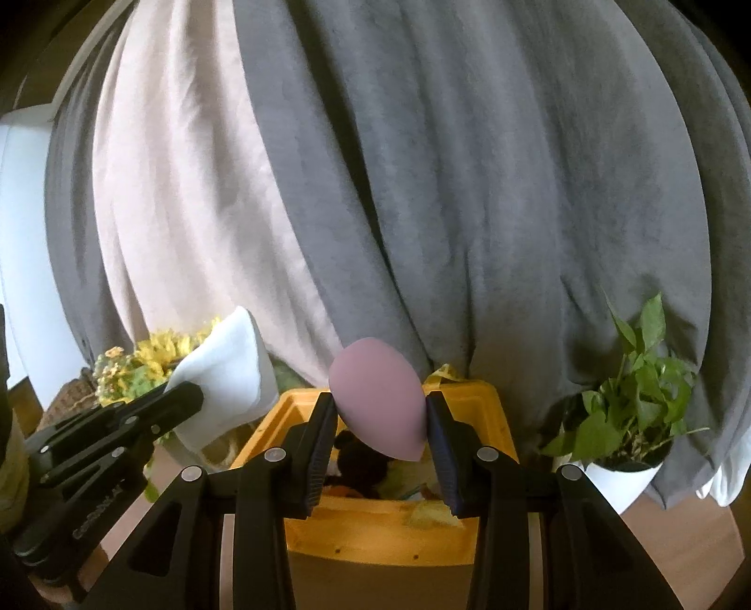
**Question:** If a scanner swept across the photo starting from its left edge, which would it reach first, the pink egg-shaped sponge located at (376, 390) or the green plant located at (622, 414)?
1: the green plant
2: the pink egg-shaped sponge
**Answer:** 2

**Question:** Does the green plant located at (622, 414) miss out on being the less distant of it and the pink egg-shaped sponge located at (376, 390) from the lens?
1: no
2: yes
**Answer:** 2

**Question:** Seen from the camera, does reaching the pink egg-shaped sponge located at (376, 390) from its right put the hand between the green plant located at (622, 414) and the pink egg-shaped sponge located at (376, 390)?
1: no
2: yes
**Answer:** 2

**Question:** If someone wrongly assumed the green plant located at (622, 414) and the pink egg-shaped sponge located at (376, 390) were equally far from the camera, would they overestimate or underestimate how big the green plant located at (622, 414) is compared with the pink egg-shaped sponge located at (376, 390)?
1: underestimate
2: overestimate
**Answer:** 1

